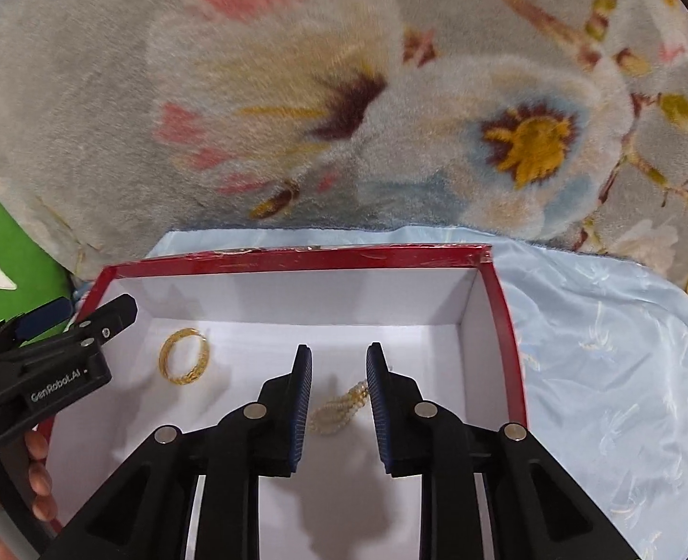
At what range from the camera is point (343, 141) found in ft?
0.58

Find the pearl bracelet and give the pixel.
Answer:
[339, 413]

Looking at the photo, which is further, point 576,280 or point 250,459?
point 576,280

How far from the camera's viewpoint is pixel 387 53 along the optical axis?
0.12 meters

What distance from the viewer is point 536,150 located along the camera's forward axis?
0.15 metres

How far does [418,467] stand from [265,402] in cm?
4.8

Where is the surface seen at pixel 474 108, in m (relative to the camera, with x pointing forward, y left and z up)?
(0.142, -0.077, 0.101)

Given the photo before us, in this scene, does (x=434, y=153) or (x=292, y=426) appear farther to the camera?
(x=434, y=153)

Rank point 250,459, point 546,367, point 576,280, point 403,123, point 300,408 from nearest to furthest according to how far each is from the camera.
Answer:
point 250,459 → point 300,408 → point 403,123 → point 546,367 → point 576,280

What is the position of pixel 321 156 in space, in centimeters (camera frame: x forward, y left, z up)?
(18.6, 1.4, 8.3)

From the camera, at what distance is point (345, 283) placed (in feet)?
0.65

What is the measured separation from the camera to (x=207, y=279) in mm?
211

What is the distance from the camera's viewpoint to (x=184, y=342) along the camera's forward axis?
10.01 inches

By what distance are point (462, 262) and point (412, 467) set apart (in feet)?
0.43

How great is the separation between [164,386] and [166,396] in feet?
0.04

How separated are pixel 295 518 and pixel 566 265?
1.022ft

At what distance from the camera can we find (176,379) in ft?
0.76

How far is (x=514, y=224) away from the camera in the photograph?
0.21 meters
